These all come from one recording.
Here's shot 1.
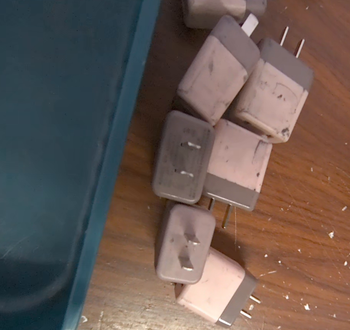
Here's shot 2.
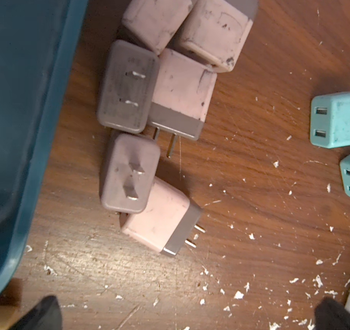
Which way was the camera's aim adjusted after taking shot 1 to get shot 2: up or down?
down
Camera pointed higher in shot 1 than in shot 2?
yes
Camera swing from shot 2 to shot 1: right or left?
left
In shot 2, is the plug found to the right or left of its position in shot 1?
left
